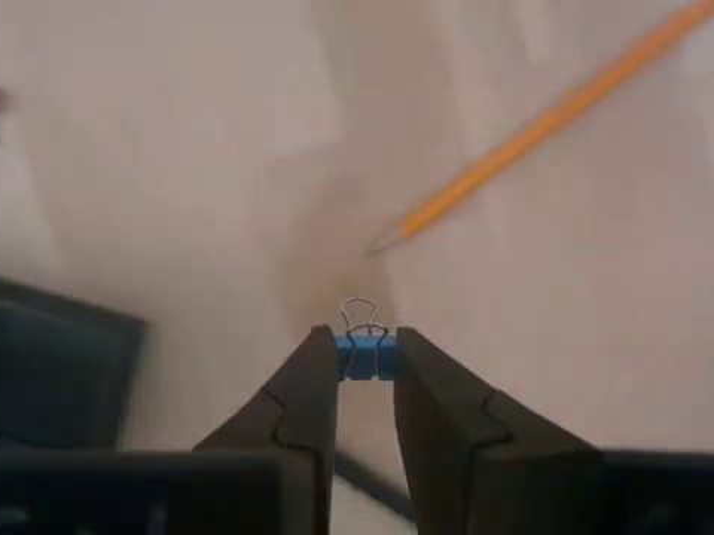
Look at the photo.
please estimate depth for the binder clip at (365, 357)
The binder clip at (365, 357) sits about 10.2 centimeters away.

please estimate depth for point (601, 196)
Point (601, 196) sits about 21.1 centimeters away.

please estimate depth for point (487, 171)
Point (487, 171) sits about 20.6 centimeters away.

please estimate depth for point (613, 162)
Point (613, 162) sits about 20.9 centimeters away.

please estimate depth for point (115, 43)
Point (115, 43) sits about 19.5 centimeters away.

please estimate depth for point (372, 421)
Point (372, 421) sits about 22.0 centimeters away.

